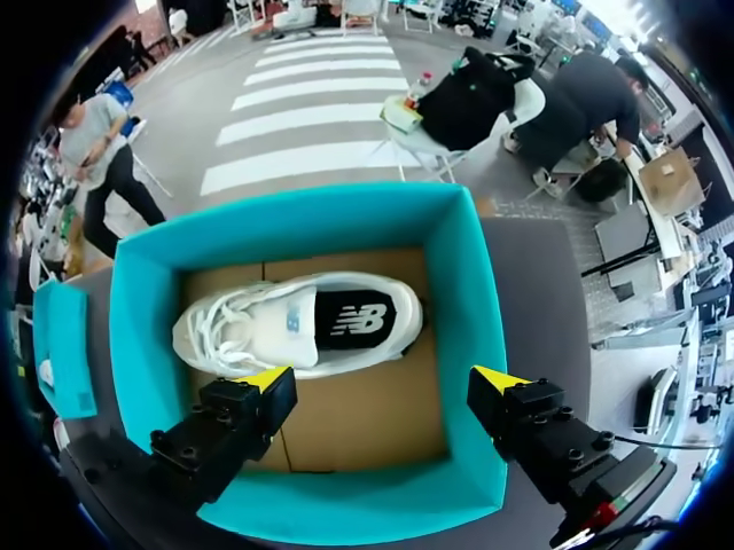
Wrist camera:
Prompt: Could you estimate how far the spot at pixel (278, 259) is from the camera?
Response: 11.2 in.

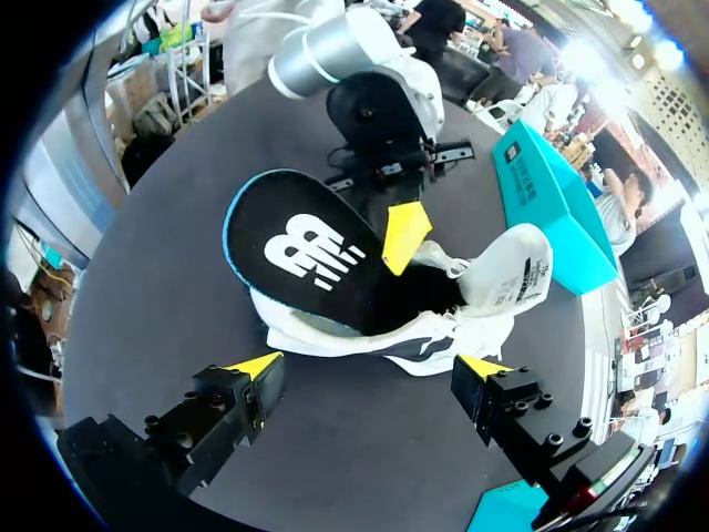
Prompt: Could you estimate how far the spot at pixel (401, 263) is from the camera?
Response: 5.2 in.

